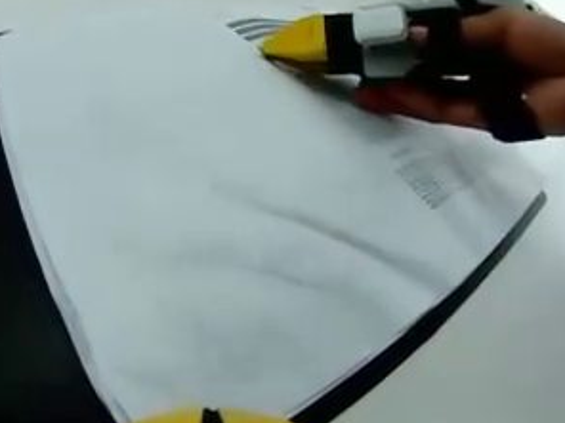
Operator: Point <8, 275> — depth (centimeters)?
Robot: I'd estimate 12.4 cm.
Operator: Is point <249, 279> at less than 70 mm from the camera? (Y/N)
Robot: N.
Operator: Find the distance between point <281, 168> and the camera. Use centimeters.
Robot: Approximately 20.3 cm.
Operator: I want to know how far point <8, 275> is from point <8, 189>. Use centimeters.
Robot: Roughly 4.6 cm.
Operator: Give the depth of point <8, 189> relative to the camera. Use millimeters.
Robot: That's 147 mm.
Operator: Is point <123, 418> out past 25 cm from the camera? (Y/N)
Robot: N.
